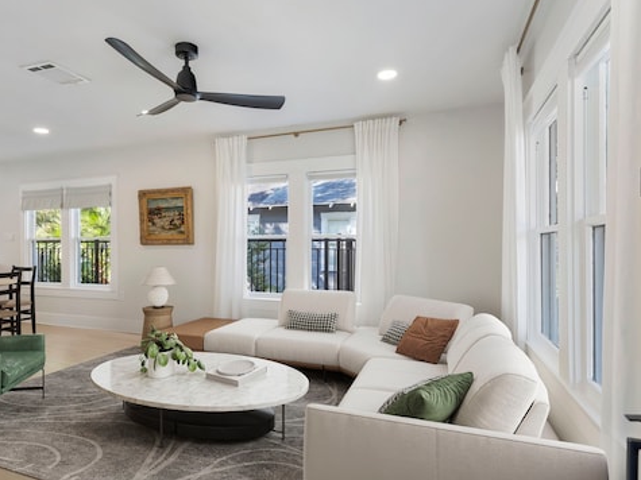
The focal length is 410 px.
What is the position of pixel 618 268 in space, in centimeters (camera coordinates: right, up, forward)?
(81, -8, 118)

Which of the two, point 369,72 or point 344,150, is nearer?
point 369,72

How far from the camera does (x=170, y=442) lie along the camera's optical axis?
8.22 feet

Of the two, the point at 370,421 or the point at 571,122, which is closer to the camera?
the point at 370,421

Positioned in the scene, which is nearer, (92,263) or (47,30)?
(47,30)

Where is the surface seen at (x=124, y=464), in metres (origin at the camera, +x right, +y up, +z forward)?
(-1.11, -1.27, 2.24)

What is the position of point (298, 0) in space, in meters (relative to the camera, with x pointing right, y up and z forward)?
(-0.13, 1.38, 2.41)

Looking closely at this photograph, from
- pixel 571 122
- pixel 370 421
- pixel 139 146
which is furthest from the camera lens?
pixel 139 146

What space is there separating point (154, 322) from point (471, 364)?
3.78 m

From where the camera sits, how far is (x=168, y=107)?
3.04 meters

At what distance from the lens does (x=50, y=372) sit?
378 centimetres

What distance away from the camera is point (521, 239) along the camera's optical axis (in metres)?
2.97

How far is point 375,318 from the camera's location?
4436 millimetres

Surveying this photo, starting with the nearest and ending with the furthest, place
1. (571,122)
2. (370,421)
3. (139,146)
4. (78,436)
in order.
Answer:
(370,421) → (571,122) → (78,436) → (139,146)

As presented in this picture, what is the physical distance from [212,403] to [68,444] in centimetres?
103

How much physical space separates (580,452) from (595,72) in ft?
5.36

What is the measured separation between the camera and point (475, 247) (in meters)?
4.32

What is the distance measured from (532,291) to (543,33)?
5.47 ft

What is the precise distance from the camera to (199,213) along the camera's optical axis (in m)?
5.31

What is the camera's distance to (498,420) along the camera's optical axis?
163 cm

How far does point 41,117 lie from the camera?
432cm

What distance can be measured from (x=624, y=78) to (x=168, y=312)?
189 inches

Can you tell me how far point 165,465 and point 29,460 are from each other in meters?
0.79
